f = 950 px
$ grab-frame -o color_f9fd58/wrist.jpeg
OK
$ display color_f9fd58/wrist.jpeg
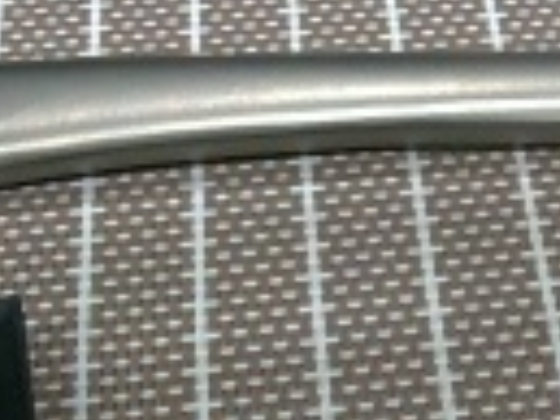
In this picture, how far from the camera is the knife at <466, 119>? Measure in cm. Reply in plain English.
Its depth is about 11.0 centimetres.

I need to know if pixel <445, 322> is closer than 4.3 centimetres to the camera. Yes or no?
No

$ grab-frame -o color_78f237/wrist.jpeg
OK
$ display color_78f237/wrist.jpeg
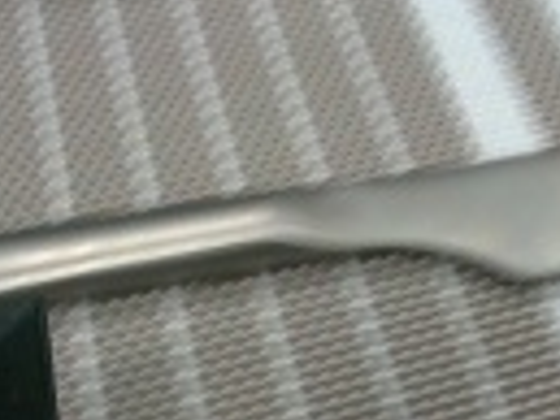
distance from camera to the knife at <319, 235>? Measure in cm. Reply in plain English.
About 13.6 centimetres from the camera.

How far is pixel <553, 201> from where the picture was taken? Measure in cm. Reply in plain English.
Maybe 13.6 centimetres.

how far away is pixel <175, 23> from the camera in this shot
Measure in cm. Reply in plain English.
It's roughly 16.9 centimetres from the lens.

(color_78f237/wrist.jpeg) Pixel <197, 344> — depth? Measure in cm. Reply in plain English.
I'd estimate 13.3 centimetres.

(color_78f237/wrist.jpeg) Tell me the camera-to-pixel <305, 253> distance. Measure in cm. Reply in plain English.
13.6 centimetres.

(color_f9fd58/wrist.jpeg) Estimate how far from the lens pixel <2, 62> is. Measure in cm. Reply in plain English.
The camera is 12.0 centimetres from pixel <2, 62>.

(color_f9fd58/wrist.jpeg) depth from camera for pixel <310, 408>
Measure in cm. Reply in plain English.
The depth is 9.9 centimetres.

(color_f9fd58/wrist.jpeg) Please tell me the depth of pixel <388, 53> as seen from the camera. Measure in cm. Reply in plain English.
Roughly 11.6 centimetres.

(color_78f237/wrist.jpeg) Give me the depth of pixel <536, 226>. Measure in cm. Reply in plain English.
That's 13.4 centimetres.

